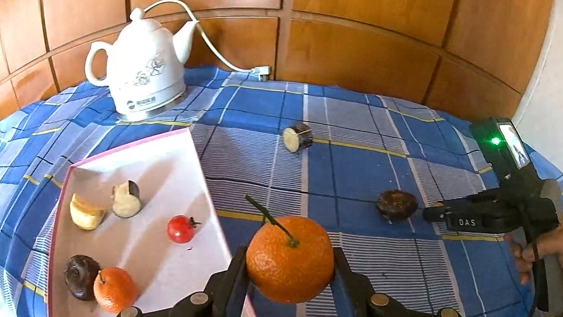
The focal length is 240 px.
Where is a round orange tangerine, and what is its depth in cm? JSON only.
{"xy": [290, 263], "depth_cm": 9.4}
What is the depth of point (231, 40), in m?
0.45
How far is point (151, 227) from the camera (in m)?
0.21
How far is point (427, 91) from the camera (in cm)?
50.7
